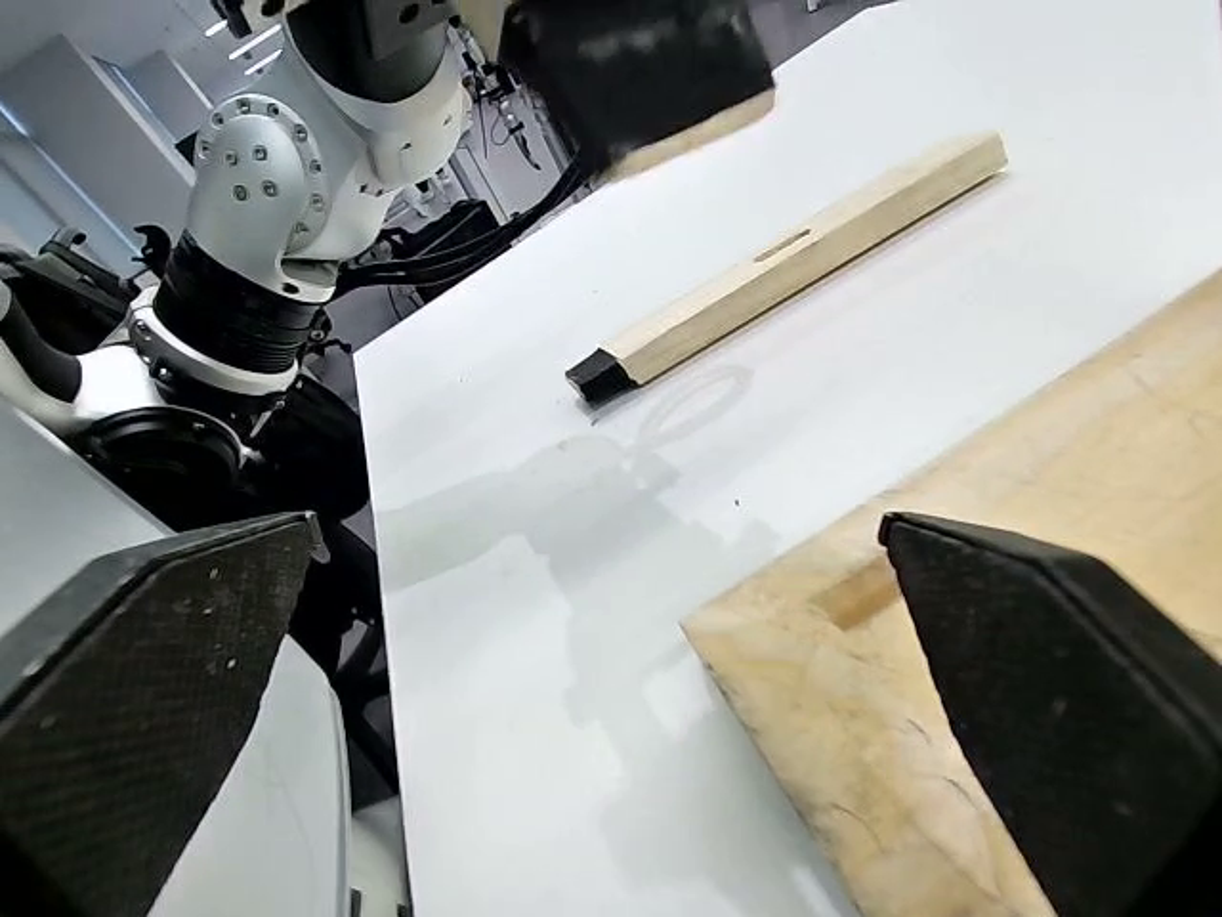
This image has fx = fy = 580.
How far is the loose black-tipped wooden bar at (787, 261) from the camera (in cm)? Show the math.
Real size ~ 2.6 cm
Endpoints: (778, 245), (804, 289)
Size in the image = sqrt((804 - 778)**2 + (289 - 245)**2) = 51 px
Distance = focal length * real size / size in the image = 580 * 2.6 / 51 = 29.6 cm
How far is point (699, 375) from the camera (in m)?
0.29
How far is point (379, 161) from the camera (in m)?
0.23
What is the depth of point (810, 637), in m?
0.14
